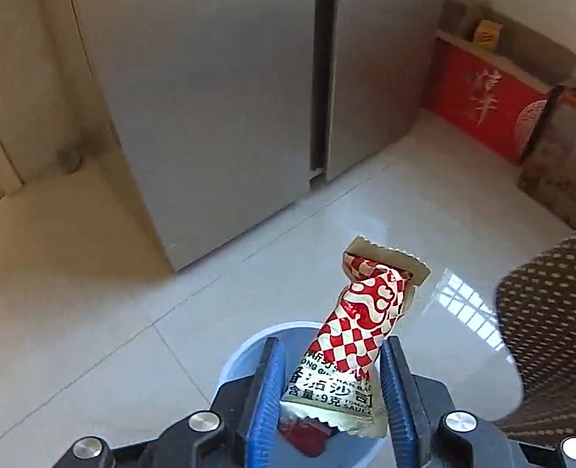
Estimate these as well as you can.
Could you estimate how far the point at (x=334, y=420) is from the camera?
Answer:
102 millimetres.
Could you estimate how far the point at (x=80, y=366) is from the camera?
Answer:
789 millimetres.
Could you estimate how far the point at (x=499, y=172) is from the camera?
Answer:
1159 millimetres.
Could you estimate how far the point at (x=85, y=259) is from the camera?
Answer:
974 millimetres.
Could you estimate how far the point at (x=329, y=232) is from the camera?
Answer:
1012 millimetres.
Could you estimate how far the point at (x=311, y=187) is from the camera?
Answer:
1112 millimetres.
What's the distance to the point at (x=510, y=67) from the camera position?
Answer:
997 millimetres.
